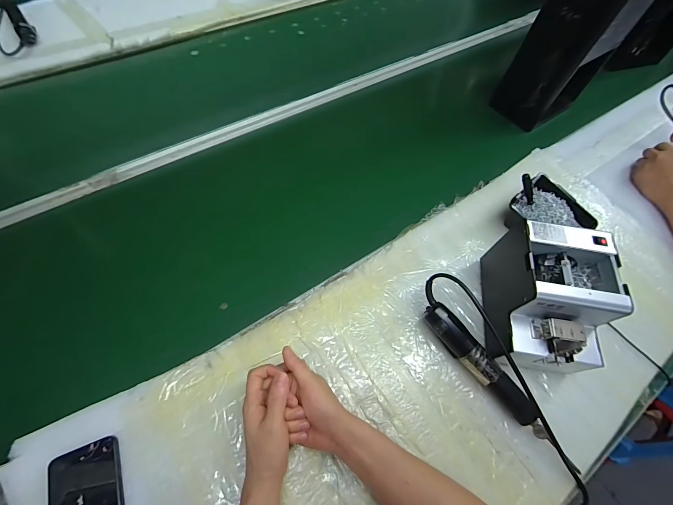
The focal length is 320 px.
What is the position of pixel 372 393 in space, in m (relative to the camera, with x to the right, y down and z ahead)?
(0.052, 0.206, 0.470)

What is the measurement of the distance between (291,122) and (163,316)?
1.735ft

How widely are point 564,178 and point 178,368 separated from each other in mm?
843

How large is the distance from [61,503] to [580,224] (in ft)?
2.921

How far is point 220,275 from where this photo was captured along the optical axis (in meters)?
0.770

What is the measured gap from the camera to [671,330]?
0.556 meters

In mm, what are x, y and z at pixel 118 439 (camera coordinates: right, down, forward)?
(-285, 243, 420)

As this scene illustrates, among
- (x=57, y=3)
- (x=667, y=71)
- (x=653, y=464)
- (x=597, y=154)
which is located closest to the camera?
(x=597, y=154)

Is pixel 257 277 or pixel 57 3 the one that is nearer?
pixel 257 277

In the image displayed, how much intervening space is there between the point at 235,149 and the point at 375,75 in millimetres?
445

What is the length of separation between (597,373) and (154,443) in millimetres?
657

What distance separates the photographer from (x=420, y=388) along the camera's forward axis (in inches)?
18.82

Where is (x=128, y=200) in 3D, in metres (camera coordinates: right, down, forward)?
(-0.424, -0.107, 0.655)

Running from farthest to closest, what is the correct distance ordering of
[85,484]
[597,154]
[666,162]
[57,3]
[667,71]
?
1. [667,71]
2. [57,3]
3. [597,154]
4. [666,162]
5. [85,484]

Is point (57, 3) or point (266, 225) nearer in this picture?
point (266, 225)

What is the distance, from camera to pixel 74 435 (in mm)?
413

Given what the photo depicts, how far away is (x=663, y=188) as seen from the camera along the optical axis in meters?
0.673

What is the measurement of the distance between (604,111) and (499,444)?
3.016ft

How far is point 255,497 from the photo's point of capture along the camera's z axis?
0.347m

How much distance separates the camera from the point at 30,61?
32.02 inches

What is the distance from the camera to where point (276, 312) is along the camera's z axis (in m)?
0.531

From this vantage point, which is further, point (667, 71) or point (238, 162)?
point (667, 71)

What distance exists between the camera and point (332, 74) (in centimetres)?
94.9
